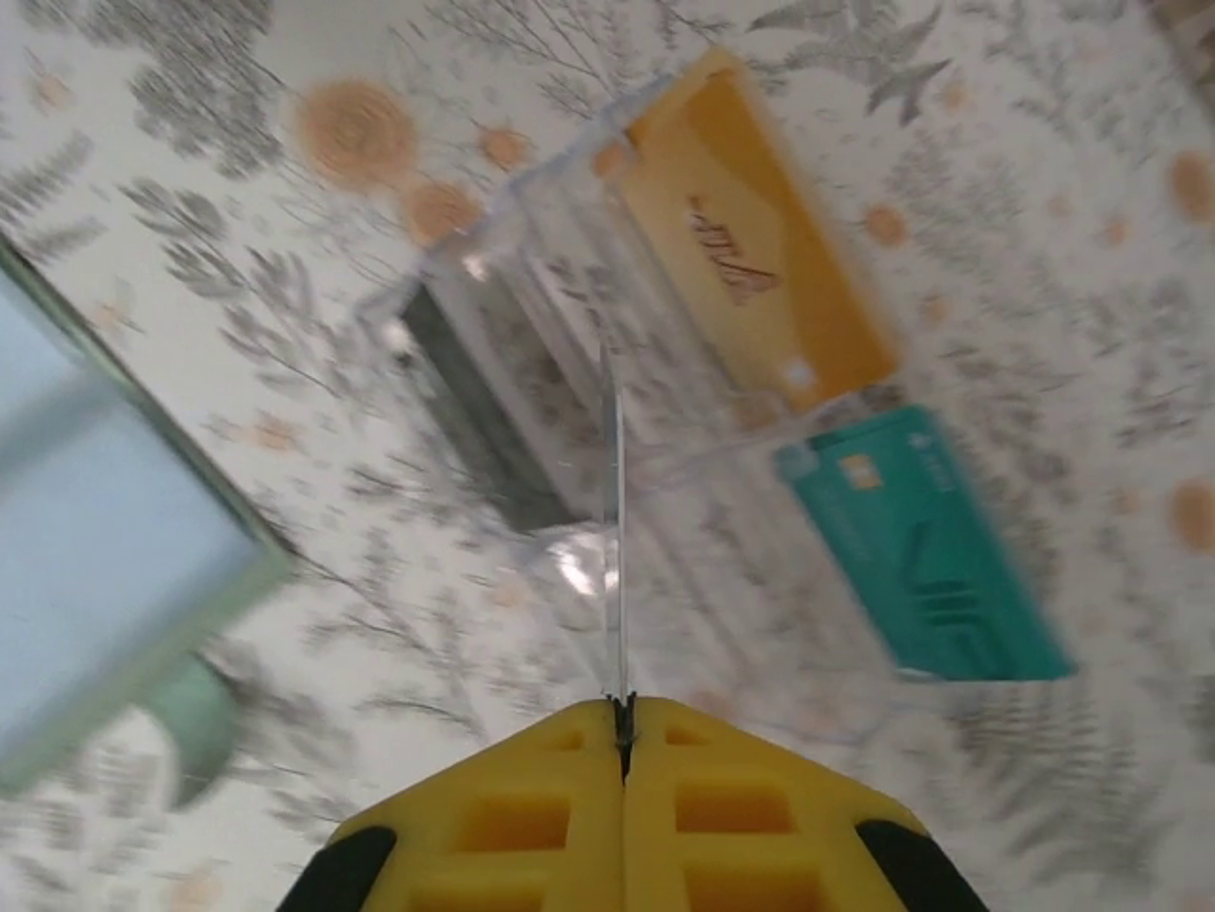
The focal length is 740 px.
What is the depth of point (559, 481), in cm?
22.5
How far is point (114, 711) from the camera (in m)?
0.231
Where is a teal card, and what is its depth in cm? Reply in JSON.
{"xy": [883, 489], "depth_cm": 21.0}
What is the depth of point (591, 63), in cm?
29.6
